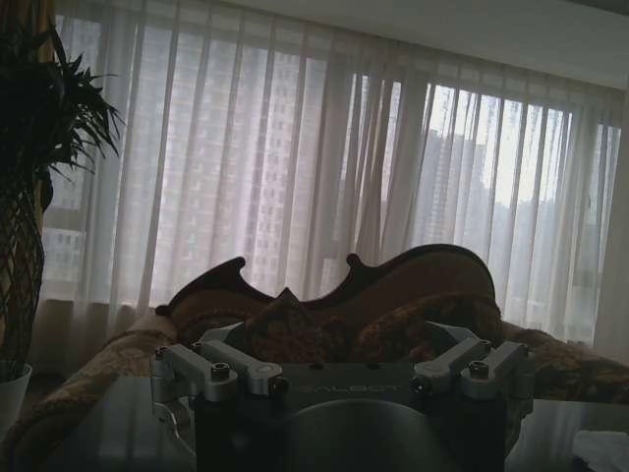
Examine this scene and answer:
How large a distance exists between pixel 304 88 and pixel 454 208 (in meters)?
1.281

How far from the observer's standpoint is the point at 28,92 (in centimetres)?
141.8

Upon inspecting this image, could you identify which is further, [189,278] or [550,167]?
[550,167]

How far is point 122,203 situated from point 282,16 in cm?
148.6

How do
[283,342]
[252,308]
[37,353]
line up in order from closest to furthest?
[283,342], [252,308], [37,353]

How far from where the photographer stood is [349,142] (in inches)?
97.34

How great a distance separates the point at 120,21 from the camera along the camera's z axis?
221.9cm

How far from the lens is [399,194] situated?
257.2 centimetres

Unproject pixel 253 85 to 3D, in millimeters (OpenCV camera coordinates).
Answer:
(-382, -930, 2350)

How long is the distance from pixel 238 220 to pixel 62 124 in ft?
3.474

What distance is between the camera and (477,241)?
2.680 meters

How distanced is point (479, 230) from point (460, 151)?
559 millimetres

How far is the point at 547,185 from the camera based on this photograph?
275.2 centimetres

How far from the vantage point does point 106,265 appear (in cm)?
224.6

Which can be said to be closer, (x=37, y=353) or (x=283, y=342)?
(x=283, y=342)

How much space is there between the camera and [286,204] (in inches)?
95.04

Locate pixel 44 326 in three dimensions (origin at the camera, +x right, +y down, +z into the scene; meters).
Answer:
(-1.581, 0.523, 2.227)

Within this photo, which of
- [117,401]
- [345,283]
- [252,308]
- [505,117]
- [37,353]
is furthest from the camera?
[505,117]

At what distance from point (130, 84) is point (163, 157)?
465 millimetres

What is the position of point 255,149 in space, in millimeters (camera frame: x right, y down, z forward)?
(-372, -538, 2367)

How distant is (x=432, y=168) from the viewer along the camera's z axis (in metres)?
2.612

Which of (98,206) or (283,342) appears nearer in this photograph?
(283,342)

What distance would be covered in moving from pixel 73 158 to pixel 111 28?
2.586 ft
